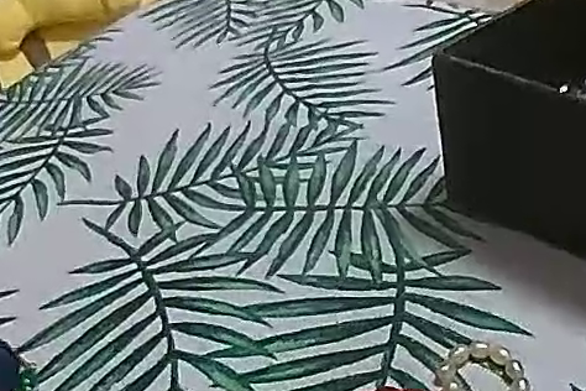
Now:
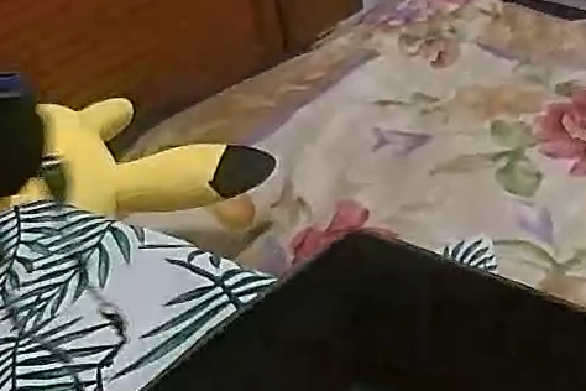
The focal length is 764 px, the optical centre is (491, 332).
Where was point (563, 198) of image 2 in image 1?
out of view
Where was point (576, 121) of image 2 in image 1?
out of view
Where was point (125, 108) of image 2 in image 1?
out of view
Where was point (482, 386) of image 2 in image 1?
out of view
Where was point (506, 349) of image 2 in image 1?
out of view
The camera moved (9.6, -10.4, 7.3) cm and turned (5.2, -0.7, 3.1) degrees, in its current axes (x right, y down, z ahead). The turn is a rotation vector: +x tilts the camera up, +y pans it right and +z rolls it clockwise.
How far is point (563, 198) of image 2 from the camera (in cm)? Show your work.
In image 1: out of view, so can't triangulate
Depth: about 86.7 cm
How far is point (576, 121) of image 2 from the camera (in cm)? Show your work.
In image 1: out of view, so can't triangulate
Depth: about 102.9 cm
